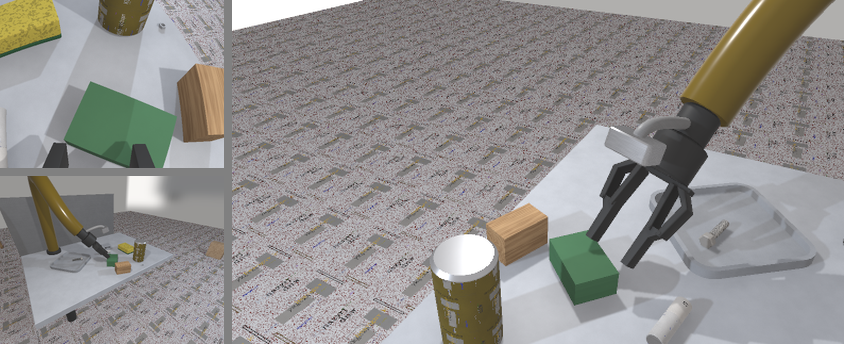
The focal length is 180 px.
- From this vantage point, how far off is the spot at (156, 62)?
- About 221 mm.
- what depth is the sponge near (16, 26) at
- 179 mm or so.
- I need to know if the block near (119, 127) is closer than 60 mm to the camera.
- no
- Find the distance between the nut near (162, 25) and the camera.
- The camera is 253 mm from the nut near (162, 25).
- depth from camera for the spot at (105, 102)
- 151 mm or so.
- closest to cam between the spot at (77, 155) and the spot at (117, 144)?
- The spot at (117, 144) is the nearer one.
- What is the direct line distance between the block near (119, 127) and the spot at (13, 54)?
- Approximately 160 mm.
